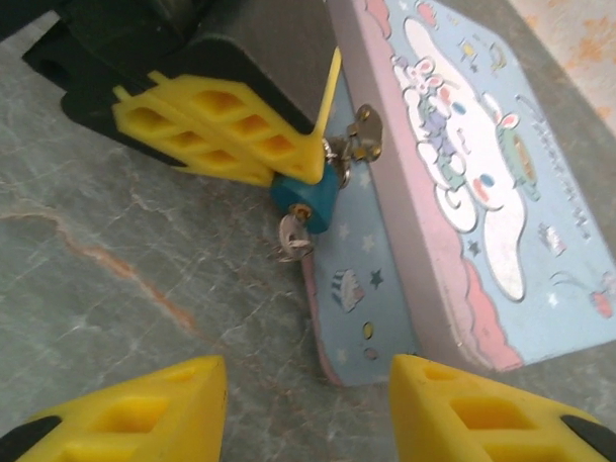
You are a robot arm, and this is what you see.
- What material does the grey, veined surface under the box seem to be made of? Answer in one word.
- Stone
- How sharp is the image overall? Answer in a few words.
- Slightly soft and grainy
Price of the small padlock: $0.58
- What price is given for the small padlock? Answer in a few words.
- $0.58
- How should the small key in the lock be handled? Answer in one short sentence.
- Grip it gently by its flat head and turn it without bending it.
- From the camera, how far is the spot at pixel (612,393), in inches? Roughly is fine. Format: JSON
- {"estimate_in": 10}
